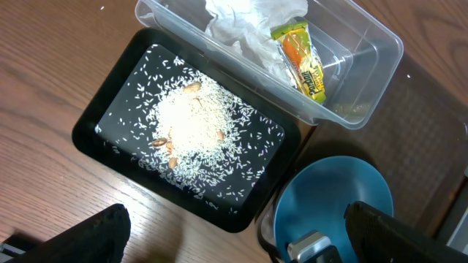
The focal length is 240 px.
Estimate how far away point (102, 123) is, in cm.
33.5
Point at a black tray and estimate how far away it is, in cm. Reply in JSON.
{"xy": [95, 145], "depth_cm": 33.3}
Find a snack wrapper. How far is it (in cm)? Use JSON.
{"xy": [291, 36], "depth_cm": 32.8}
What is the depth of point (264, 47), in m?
0.33
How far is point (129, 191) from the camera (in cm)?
35.2
